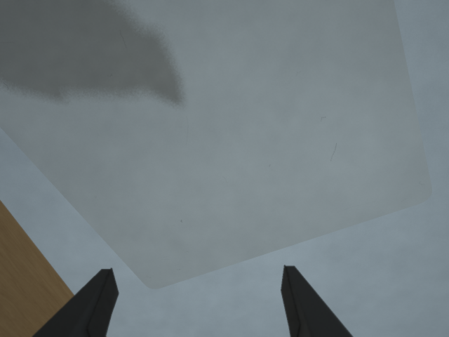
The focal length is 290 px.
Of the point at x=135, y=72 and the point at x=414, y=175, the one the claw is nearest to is the point at x=135, y=72.
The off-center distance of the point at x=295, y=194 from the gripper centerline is 3 in right.
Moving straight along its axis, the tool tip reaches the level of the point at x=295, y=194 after 4 in.
